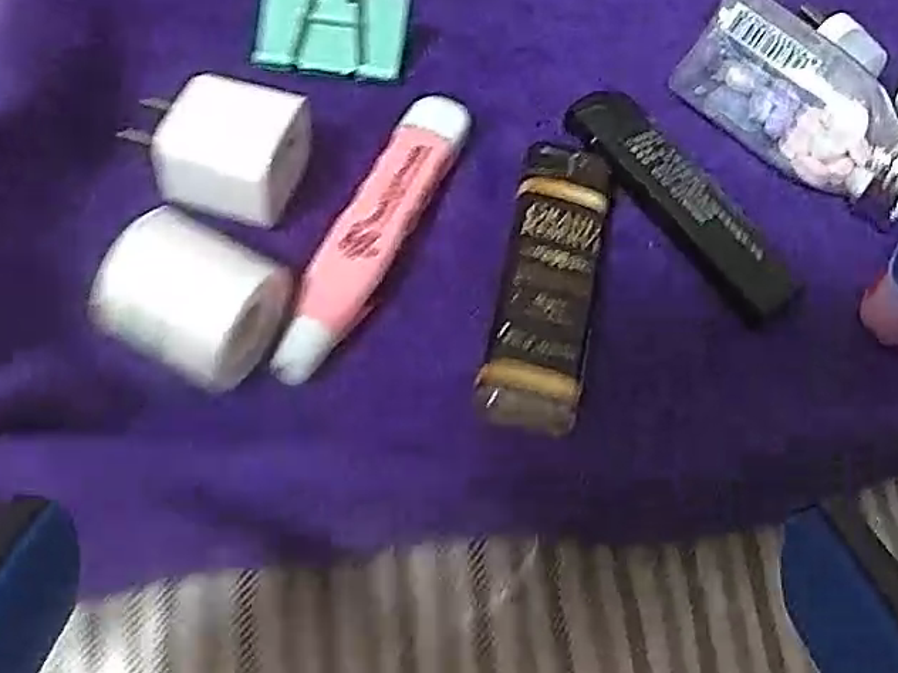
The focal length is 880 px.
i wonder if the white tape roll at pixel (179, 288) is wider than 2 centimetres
yes
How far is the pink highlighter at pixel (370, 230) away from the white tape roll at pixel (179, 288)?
0.049 metres
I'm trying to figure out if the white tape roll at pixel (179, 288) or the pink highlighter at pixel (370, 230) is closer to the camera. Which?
the white tape roll
